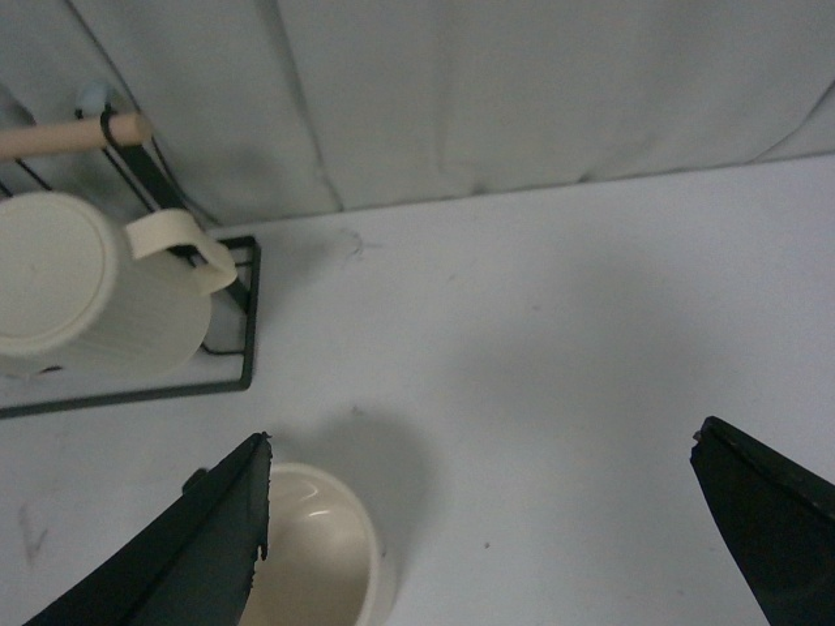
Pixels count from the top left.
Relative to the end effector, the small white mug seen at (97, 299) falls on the left.
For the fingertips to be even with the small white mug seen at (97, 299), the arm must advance 0.12 metres.
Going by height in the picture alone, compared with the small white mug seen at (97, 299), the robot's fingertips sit lower.
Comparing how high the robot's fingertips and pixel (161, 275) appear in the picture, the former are lower.
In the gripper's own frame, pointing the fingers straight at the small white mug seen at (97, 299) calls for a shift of 0.15 metres to the left and 0.03 metres down.
